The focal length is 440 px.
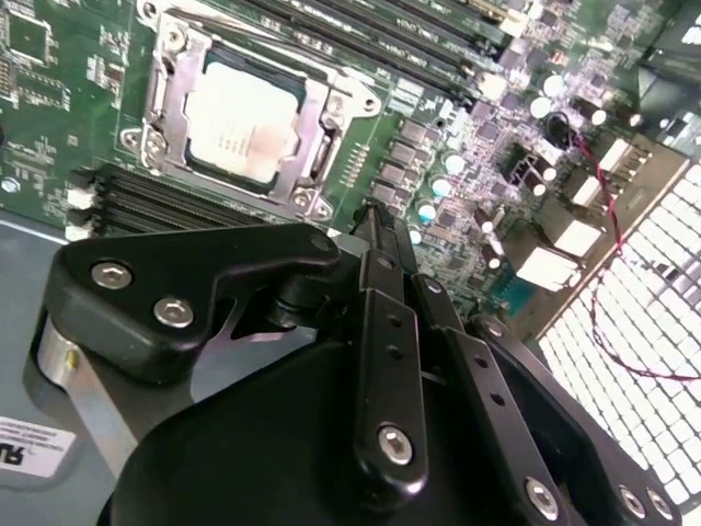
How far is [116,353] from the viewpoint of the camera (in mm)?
70

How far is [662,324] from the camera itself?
0.152m

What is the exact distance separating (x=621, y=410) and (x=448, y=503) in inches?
4.84

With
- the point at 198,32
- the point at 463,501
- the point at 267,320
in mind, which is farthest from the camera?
the point at 198,32

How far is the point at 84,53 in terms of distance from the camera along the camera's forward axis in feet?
0.590

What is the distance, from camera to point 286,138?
190 mm

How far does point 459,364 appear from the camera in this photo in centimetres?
9.2

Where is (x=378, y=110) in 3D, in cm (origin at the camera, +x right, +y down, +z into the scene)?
(1.3, -6.5, 18.9)

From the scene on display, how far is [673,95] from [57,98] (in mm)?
259

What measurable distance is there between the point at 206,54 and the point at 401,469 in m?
0.171

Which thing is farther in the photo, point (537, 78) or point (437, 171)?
point (437, 171)

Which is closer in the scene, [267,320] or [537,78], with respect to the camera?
[267,320]

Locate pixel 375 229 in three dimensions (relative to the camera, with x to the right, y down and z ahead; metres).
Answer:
(0.009, -0.010, 0.147)

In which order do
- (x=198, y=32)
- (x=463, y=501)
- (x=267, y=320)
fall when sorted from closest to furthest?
(x=463, y=501), (x=267, y=320), (x=198, y=32)

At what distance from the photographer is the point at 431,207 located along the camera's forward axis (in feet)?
0.676

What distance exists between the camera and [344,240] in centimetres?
13.5

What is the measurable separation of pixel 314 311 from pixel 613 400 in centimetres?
12.4

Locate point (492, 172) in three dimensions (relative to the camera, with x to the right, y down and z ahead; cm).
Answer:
(6.8, -4.1, 20.5)

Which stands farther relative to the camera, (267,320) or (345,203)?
(345,203)

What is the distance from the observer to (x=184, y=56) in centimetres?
17.4

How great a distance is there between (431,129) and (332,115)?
0.044 metres

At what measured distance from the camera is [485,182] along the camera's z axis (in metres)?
0.208

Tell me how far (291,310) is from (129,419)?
1.97 inches
